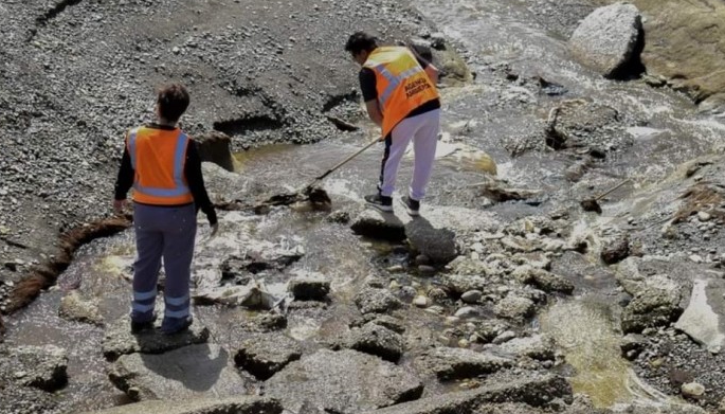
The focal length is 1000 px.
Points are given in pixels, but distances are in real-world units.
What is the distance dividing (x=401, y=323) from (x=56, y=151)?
3.95 meters

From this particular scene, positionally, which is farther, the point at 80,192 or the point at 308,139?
the point at 308,139

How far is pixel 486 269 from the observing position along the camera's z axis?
27.5ft

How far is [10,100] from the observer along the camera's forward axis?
9675 millimetres

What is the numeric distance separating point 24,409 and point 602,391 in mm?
3726

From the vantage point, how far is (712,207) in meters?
8.98

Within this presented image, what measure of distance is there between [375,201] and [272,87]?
10.8ft

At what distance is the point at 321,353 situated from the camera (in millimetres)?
6643

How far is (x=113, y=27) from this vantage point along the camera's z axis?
12075 mm

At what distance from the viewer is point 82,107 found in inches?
401

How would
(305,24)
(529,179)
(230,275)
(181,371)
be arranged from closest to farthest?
(181,371) < (230,275) < (529,179) < (305,24)

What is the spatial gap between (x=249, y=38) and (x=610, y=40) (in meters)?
5.34

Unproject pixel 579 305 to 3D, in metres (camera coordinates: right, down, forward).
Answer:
(1.72, 0.78, 8.02)

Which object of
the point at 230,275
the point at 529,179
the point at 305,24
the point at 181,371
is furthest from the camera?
the point at 305,24

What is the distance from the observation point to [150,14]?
497 inches

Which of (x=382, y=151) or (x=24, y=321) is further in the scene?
(x=382, y=151)

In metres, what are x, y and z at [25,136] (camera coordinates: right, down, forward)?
(-3.15, -0.66, 9.32)

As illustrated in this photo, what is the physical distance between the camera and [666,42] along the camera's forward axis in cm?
1487

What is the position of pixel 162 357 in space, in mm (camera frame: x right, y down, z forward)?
(-1250, 939, 6242)

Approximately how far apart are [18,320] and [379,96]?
3.51 metres

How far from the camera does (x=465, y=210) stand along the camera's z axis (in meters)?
9.75

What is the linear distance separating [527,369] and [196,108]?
18.9 ft

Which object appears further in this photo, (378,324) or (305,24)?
(305,24)
